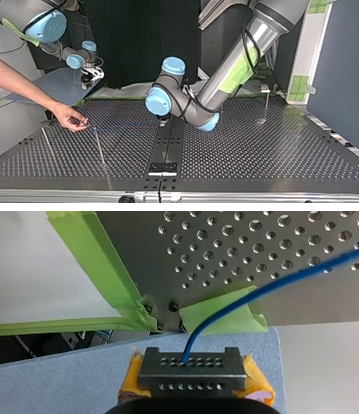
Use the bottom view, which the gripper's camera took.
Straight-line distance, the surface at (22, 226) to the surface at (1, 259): 6.4 cm.
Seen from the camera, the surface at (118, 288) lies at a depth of 30.1 cm.
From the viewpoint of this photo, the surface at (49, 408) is 42.5 cm away.
